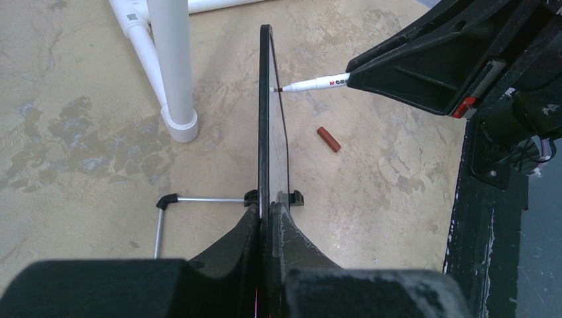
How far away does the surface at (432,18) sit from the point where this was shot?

roughly 20.4cm

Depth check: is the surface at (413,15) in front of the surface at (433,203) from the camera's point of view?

no

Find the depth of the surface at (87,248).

roughly 29.4cm

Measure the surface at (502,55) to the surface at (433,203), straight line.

roughly 27.7cm

